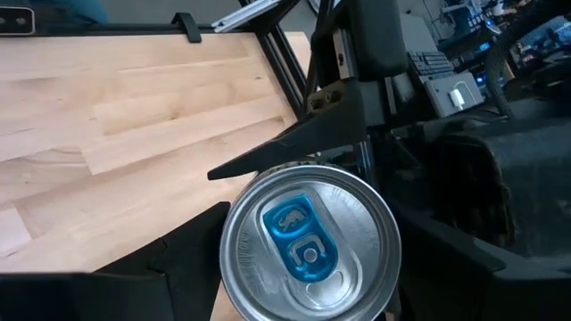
> how far away is the point at [227, 118] from the camera in this shot
20.7 inches
> how far away is the point at [155, 195] from the camera in this shot
16.0 inches
> how far away is the point at [19, 141] from the camera in this shot
12.9 inches
